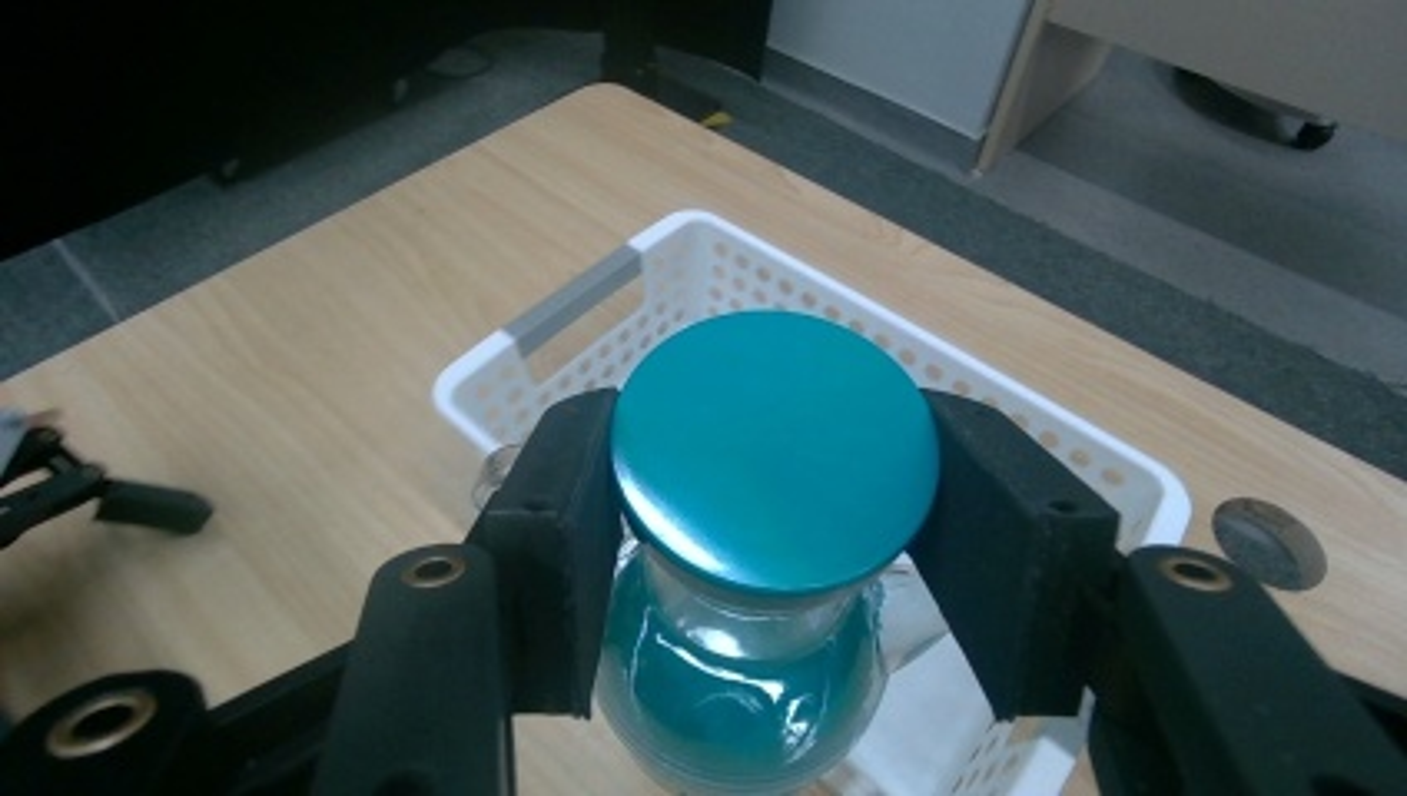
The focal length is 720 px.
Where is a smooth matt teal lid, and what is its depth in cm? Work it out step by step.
Pixel: (774, 439)
Edges: (615, 452), (937, 452)
Span in the image = 937 - 615 = 322 px
Real span ≈ 3.8 cm
Distance from the camera = focal length · real span / span in the image = 720 · 3.8 / 322 = 8.5 cm
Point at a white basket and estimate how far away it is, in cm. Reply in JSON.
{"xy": [691, 273], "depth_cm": 39.7}
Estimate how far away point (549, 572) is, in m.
0.071
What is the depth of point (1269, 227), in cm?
147.5
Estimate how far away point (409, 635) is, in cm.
5.8
